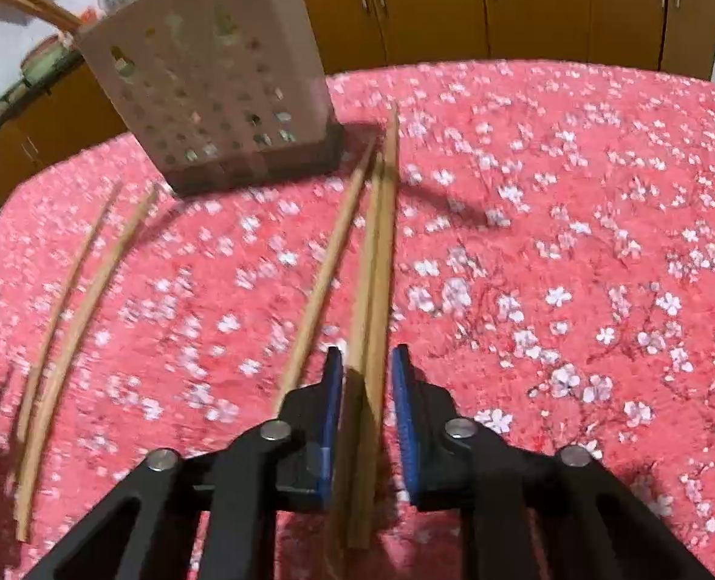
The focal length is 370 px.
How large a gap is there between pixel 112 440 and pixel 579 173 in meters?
0.281

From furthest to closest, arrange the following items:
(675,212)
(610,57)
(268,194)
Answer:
(610,57), (268,194), (675,212)

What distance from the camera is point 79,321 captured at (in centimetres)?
19.4

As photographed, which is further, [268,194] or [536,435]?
[268,194]

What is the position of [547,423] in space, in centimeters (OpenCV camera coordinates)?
(6.5, 4.8, 11.3)

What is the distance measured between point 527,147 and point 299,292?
6.17 inches

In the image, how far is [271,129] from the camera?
0.641 ft

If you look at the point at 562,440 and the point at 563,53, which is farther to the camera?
the point at 563,53

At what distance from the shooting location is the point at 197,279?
7.49 inches

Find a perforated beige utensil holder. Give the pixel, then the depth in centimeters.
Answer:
(211, 81), 16.8 centimeters

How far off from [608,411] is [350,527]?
9.8 cm

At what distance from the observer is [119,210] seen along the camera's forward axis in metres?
0.260

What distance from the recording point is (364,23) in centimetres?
103.1

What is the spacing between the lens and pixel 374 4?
0.967 meters

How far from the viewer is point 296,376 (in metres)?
0.143

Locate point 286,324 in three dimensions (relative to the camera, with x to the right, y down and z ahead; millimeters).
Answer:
(-31, 15, 161)

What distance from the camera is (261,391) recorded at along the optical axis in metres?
0.145

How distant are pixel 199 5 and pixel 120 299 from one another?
0.171 m
